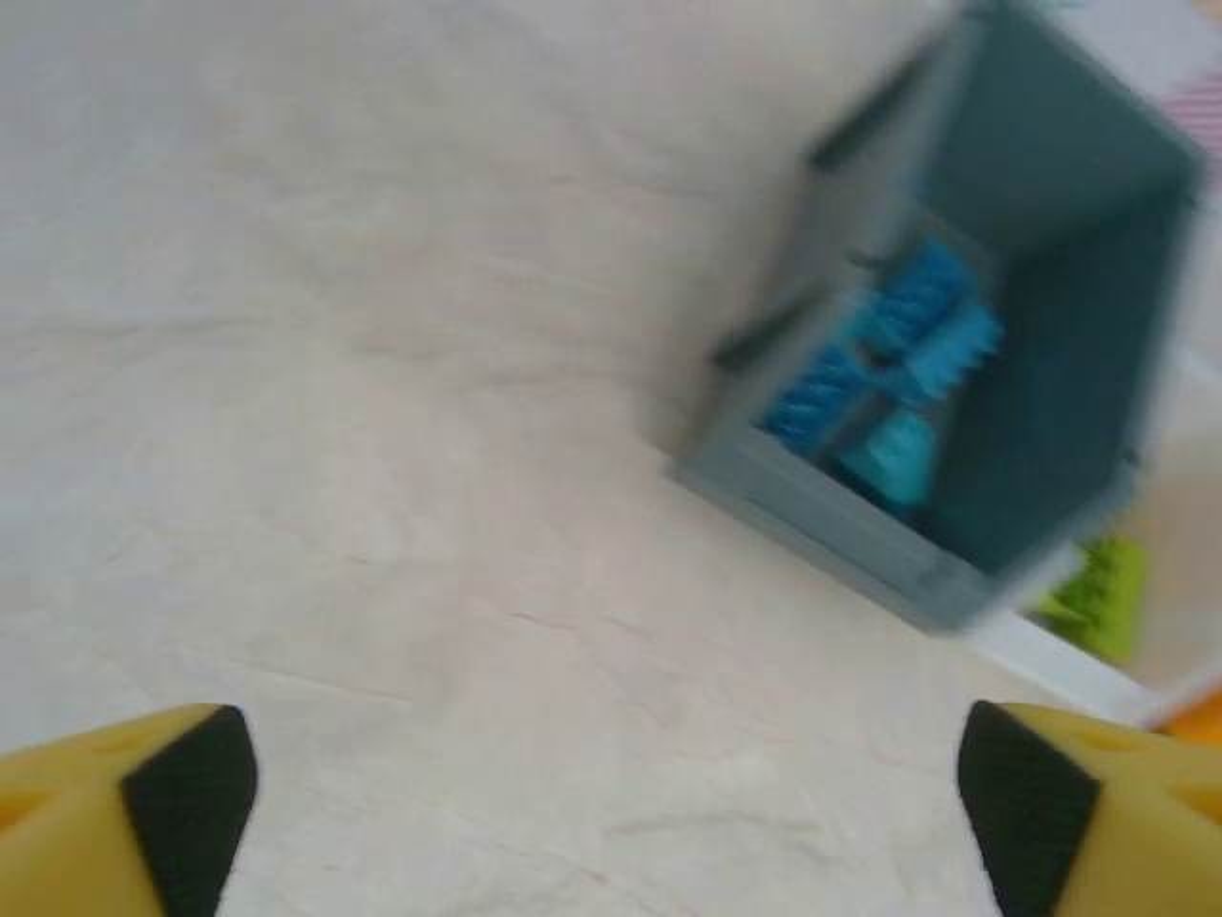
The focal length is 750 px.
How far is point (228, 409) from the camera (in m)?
0.295
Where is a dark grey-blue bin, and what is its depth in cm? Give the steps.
Position in the image: (1068, 363)
Edge pixels: (846, 580), (1097, 61)
Size in pixels = sqrt((1097 - 846)^2 + (580 - 61)^2) = 577 px
Real size: about 25.6 cm
Depth = focal length * real size / size in pixels = 750 * 25.6 / 577 = 33.3 cm
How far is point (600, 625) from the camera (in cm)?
33.0
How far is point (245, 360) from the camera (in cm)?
30.1
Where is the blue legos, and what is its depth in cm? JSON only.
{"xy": [936, 358], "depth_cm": 37.3}
